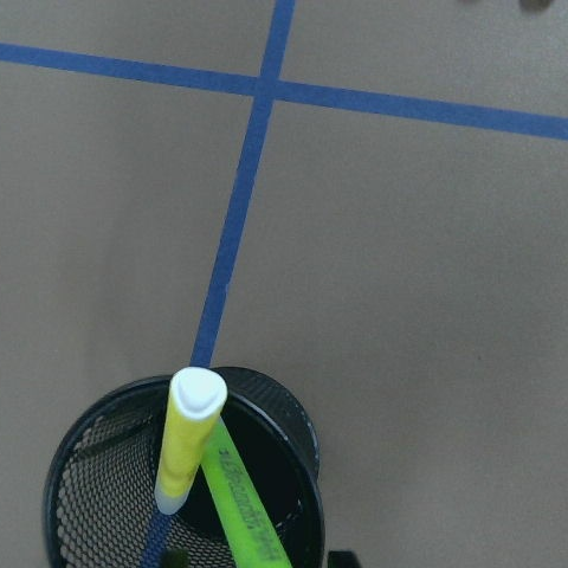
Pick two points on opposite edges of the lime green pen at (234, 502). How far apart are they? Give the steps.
Physical size ~ 1.4 cm
Edge pixels: (216, 511), (257, 493)
Apparent size = sqrt((257 - 216)**2 + (511 - 493)**2) = 45 px
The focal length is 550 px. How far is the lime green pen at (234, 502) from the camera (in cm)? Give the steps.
Depth = focal length * physical size / apparent size = 550 * 1.4 / 45 = 17.1 cm
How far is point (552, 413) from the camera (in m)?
0.23
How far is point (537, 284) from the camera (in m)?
0.24
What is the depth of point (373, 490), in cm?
24.7
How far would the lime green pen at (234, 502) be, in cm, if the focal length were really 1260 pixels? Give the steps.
Depth = focal length * physical size / apparent size = 1260 * 1.4 / 45 = 39.2 cm
